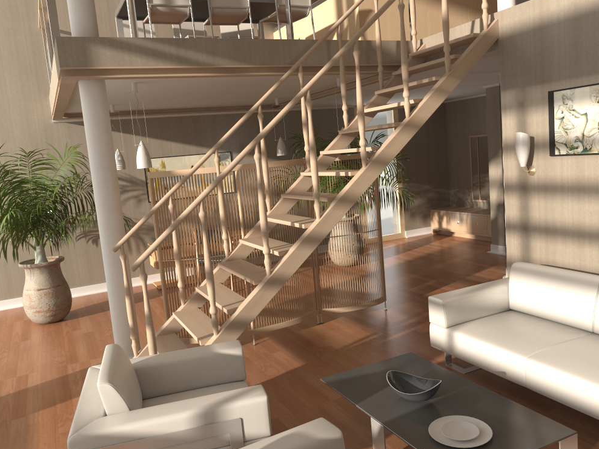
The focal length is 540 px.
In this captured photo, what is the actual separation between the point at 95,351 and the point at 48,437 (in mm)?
1638

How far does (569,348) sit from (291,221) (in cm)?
206

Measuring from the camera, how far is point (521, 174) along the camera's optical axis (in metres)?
4.40

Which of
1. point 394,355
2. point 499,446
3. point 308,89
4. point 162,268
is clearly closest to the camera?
point 499,446

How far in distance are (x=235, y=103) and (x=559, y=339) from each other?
5621mm

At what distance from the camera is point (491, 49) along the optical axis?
4.51 m

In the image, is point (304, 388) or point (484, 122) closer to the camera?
point (304, 388)

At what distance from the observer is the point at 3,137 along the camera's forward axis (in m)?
6.91

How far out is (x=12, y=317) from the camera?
660 cm

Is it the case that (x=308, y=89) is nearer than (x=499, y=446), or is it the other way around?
(x=499, y=446)

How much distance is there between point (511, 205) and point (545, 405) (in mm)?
1770

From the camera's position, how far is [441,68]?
5319 millimetres

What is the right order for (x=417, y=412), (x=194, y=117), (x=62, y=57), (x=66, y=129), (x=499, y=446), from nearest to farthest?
(x=499, y=446) → (x=417, y=412) → (x=62, y=57) → (x=66, y=129) → (x=194, y=117)

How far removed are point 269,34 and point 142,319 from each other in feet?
15.7

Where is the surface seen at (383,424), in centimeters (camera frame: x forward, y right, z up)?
(272, 43, -102)

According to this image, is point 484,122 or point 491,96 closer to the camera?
point 491,96

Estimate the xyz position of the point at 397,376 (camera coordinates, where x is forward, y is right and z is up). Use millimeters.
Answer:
(3069, 558, -868)

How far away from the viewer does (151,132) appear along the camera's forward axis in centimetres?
769

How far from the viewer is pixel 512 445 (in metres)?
2.44

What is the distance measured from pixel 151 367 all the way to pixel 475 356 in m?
2.07

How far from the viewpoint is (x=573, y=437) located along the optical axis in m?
2.49

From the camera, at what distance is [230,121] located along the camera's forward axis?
8.18m

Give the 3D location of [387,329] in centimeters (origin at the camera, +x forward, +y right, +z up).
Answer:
(499, 82, -98)
